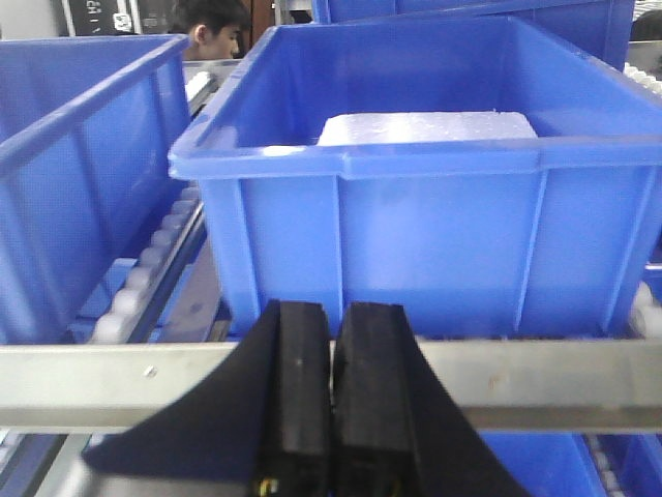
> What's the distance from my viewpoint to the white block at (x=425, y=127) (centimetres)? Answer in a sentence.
The estimated depth of the white block at (x=425, y=127) from the camera is 60.0 cm.
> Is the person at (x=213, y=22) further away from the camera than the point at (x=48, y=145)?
yes
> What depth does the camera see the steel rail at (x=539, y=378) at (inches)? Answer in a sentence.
Looking through the camera, the steel rail at (x=539, y=378) is about 15.5 in away.
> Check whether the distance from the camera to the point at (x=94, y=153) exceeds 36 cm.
yes
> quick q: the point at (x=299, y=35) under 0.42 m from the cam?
no
